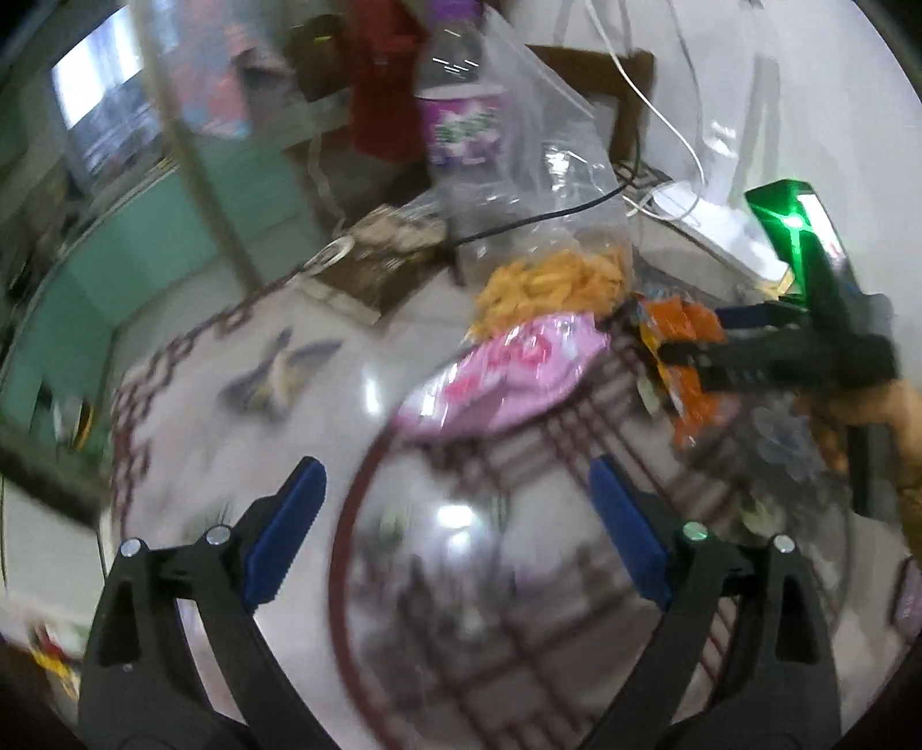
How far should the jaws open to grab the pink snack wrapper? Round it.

Approximately 0.06 m.

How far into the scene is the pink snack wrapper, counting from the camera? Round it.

Approximately 0.23 m.

